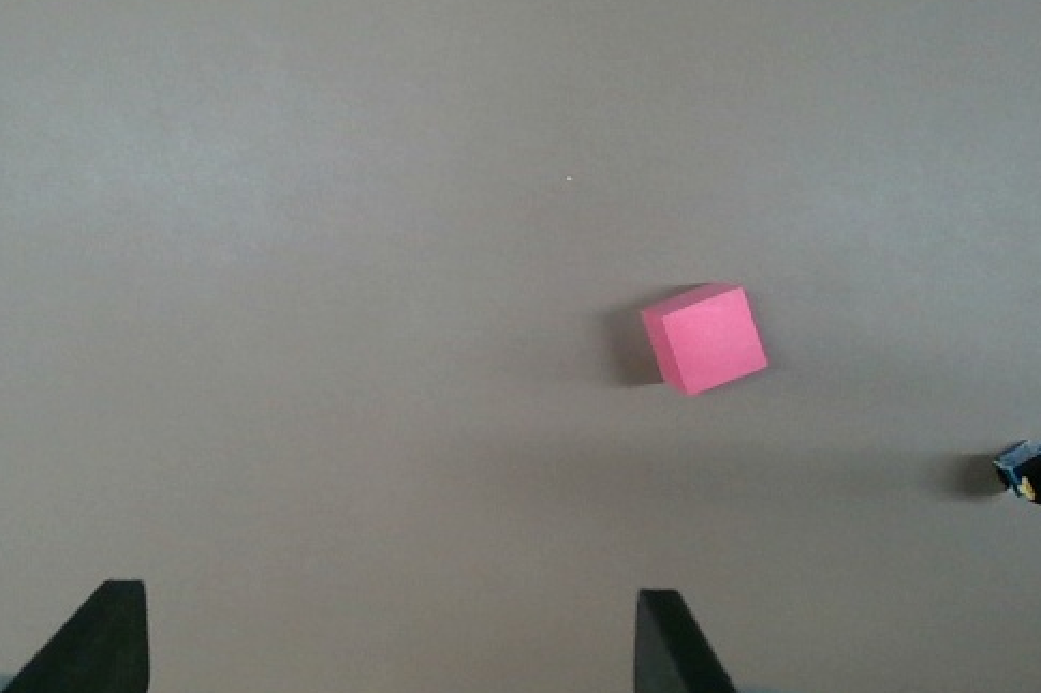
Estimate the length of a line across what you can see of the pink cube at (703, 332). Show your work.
True size ≈ 6.6 cm
Endpoints: (689, 292), (721, 383)
Size in pixels = sqrt((721 - 689)^2 + (383 - 292)^2) = 96 px
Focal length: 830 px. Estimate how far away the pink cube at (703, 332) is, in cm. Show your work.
Distance from the camera = focal length * true size / size in pixels = 830 * 6.6 / 96 = 57.1 cm
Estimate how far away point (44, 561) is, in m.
0.641
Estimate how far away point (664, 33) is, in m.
0.609
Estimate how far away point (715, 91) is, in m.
0.612
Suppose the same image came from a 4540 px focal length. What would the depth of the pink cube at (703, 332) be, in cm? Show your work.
Distance from the camera = focal length * true size / size in pixels = 4540 * 6.6 / 96 = 312.1 cm
